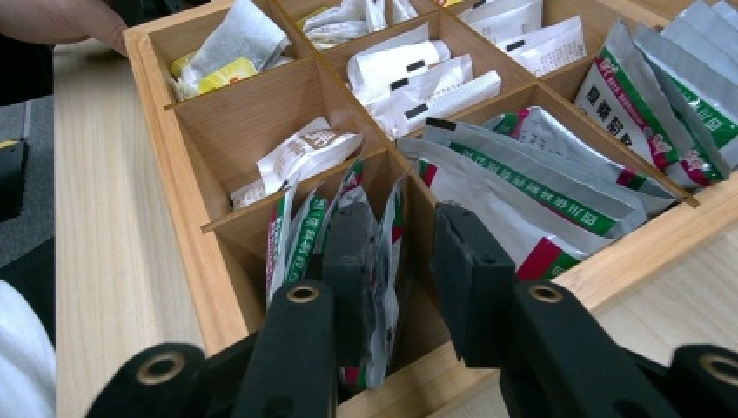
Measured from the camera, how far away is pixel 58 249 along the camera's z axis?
0.697ft

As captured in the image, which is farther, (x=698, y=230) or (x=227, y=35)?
(x=227, y=35)

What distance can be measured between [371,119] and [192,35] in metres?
0.130

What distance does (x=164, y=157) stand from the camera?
0.145 meters

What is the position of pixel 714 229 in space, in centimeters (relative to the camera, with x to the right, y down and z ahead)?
(10.4, 0.6, 11.3)

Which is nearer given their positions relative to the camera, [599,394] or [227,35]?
[599,394]

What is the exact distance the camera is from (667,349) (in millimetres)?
163

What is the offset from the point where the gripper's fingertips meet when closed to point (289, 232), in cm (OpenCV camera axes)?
(-3.3, 0.1, 0.2)

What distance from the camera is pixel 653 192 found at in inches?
4.77

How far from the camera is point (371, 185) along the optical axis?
0.149 m

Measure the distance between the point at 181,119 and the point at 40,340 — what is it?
181mm

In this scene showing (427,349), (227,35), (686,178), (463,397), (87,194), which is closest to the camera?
(463,397)

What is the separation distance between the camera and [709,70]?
0.133 metres

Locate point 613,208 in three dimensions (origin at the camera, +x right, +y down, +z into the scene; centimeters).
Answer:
(7.7, 0.0, 11.8)

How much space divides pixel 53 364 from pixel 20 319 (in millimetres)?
42

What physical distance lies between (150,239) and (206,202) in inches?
4.05

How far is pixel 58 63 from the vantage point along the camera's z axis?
0.320 meters

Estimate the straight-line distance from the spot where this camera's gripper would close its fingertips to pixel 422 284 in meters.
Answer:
0.071

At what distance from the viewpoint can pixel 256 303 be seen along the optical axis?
0.136m

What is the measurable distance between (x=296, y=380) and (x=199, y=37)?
21.6 centimetres

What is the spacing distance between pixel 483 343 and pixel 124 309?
18.9 centimetres

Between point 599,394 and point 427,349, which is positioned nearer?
point 599,394

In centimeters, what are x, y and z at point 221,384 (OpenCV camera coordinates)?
(-2.4, 2.8, 6.1)

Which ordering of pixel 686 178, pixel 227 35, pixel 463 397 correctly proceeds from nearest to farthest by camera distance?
pixel 463 397 → pixel 686 178 → pixel 227 35

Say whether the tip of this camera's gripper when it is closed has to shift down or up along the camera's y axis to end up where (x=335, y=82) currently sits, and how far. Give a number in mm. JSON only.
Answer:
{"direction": "up", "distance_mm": 61}

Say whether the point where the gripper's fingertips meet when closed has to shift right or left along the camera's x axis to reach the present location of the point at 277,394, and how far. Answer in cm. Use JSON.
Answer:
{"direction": "left", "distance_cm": 2.0}

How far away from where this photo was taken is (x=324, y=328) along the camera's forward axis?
5.9cm
